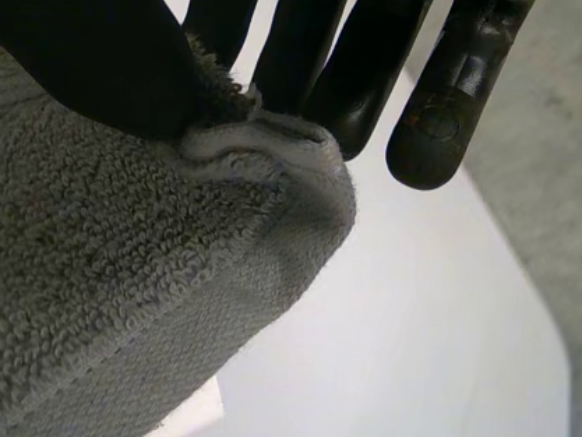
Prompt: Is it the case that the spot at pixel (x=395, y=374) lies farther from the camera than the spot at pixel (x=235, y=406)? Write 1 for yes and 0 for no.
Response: 1

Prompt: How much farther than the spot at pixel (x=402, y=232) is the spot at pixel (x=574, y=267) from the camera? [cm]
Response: around 18.8 cm

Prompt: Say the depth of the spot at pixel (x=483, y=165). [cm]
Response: around 57.9 cm

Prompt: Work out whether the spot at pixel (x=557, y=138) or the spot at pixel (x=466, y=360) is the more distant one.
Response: the spot at pixel (x=557, y=138)

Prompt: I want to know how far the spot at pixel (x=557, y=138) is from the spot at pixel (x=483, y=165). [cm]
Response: around 7.3 cm

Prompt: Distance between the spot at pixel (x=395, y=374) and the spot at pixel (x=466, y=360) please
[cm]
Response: around 10.3 cm

